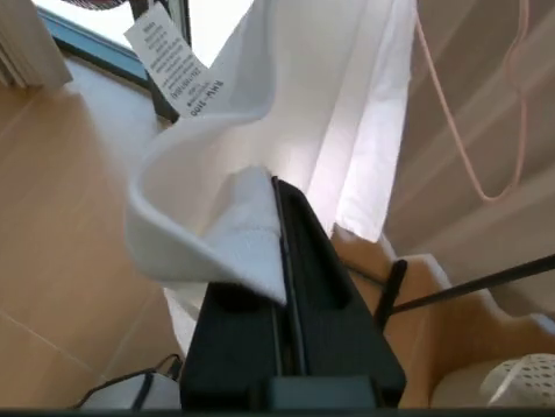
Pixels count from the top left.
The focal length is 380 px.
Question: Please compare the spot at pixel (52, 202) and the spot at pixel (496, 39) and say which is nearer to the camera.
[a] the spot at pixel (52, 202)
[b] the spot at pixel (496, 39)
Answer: b

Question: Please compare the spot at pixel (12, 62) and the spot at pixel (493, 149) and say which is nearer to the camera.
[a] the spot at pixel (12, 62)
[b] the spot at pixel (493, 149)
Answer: b

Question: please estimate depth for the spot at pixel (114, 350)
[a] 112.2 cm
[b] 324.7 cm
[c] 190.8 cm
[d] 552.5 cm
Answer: a

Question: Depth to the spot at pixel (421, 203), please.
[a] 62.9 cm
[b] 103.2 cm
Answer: b

